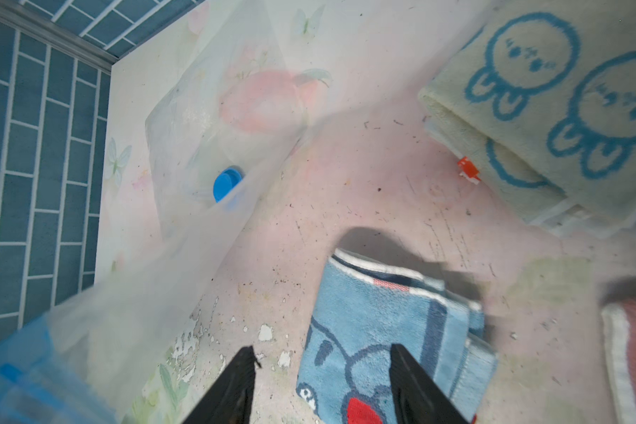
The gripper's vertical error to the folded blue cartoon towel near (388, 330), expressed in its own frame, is 7.0 cm down.
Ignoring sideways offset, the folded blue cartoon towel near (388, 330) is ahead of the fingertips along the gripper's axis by 7.0 cm.
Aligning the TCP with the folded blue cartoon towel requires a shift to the right.
